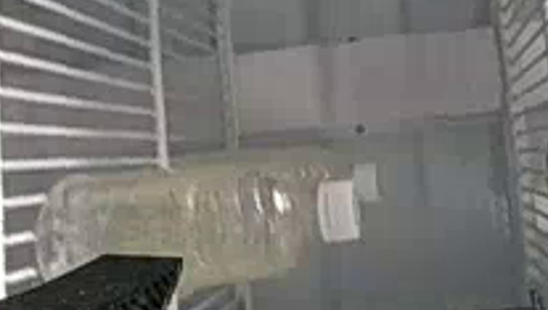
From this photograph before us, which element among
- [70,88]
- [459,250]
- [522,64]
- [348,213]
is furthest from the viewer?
[70,88]

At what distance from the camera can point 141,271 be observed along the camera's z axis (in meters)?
0.180

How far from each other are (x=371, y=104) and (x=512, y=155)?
0.149 metres

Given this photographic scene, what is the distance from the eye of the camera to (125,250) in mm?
297

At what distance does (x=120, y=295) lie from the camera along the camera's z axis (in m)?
0.158

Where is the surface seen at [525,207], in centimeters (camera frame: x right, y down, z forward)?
(23.3, 5.0, 50.7)

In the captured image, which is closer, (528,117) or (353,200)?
(353,200)

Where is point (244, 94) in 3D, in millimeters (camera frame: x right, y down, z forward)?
(-27, -63, 597)

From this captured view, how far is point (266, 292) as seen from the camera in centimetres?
60.5

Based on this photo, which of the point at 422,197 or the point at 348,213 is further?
the point at 422,197

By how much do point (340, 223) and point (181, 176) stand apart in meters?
0.082

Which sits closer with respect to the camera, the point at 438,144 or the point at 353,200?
the point at 353,200

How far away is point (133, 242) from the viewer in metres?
0.295

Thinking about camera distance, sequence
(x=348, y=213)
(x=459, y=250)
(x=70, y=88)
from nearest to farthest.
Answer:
(x=348, y=213)
(x=459, y=250)
(x=70, y=88)

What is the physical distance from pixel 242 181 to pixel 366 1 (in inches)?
14.05

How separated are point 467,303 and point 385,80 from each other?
0.755 feet

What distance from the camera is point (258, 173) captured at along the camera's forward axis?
29.3 centimetres

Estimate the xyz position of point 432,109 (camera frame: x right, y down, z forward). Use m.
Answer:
(0.155, -0.044, 0.544)

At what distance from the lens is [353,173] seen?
423mm

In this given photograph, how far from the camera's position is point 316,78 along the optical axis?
577mm

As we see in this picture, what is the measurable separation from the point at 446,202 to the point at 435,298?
0.309 ft

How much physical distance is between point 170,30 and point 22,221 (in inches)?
9.12

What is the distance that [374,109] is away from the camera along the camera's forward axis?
1.839 ft
